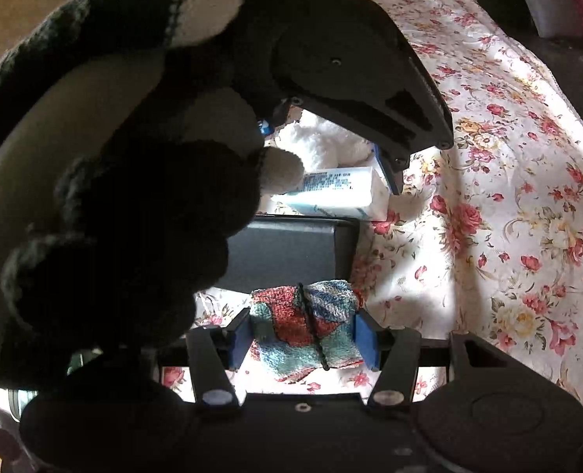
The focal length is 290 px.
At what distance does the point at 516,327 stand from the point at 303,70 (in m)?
0.19

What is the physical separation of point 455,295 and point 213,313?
0.19m

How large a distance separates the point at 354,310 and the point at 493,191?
0.567 ft

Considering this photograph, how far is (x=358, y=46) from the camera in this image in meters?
0.08

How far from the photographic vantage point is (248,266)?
218 millimetres

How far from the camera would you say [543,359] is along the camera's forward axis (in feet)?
0.39

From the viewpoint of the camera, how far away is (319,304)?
0.413 feet

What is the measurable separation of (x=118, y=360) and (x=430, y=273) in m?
0.18

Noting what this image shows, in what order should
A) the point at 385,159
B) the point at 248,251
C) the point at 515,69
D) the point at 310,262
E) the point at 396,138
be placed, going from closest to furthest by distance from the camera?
the point at 396,138, the point at 385,159, the point at 310,262, the point at 248,251, the point at 515,69

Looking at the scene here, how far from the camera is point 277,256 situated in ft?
0.66

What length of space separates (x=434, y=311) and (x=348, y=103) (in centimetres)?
13.4

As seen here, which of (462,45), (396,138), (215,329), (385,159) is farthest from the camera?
(462,45)

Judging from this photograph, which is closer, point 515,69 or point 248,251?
point 248,251

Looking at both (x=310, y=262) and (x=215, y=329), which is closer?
(x=215, y=329)

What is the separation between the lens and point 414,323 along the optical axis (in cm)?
17.5

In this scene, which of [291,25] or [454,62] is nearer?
[291,25]

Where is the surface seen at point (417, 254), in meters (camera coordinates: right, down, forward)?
(0.092, 0.013, 0.200)

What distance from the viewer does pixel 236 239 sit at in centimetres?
21.4

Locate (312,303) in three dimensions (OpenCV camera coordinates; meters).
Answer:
(0.009, 0.030, 0.126)

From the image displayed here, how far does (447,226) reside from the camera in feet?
0.60

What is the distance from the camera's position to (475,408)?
44 mm

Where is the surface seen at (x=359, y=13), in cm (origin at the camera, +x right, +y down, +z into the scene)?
(1.9, -6.8, 6.7)

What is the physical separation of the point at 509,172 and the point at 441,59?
25.6cm
